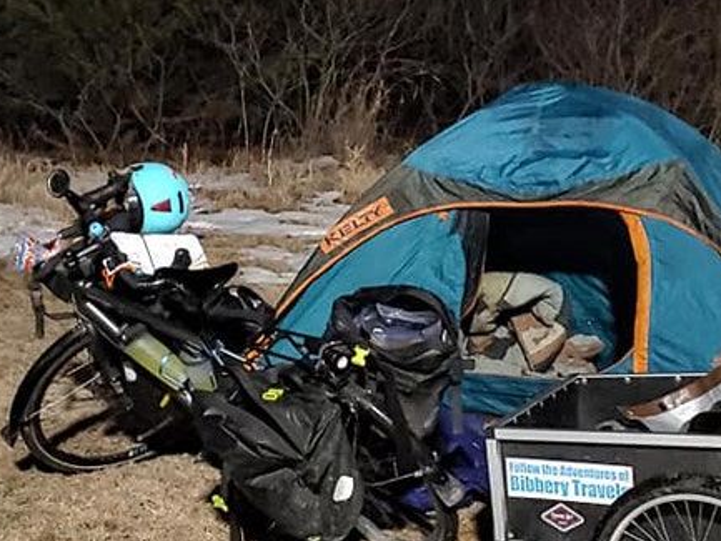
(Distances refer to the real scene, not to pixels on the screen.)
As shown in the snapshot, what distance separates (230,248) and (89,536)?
184cm

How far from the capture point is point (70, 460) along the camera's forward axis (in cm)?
291

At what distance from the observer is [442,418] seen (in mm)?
2651

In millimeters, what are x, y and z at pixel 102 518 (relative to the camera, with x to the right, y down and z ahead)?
(-475, 456, 2722)

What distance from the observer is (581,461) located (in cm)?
214

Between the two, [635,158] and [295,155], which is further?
[295,155]

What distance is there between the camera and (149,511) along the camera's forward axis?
2.73 m

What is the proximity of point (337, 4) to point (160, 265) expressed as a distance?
377cm

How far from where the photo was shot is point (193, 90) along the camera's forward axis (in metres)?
5.92

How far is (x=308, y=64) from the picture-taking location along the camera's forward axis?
20.0 ft

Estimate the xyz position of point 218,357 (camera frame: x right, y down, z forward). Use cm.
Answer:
(-24, 15, 254)

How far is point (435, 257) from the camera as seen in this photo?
2.88m

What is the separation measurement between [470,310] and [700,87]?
3888mm

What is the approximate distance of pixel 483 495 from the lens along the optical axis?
8.74 feet

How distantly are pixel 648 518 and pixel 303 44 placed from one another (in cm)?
429

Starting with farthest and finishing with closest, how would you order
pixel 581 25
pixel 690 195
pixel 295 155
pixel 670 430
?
pixel 581 25, pixel 295 155, pixel 690 195, pixel 670 430

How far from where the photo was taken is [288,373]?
2.51 metres

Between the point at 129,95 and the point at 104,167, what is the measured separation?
434 millimetres

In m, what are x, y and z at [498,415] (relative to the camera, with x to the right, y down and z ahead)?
(0.26, 0.28, 2.84)

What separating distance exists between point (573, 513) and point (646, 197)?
2.59 feet

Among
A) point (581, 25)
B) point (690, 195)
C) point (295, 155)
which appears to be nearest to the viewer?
point (690, 195)

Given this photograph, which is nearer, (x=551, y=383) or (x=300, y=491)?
(x=300, y=491)

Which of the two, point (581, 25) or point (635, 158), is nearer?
point (635, 158)
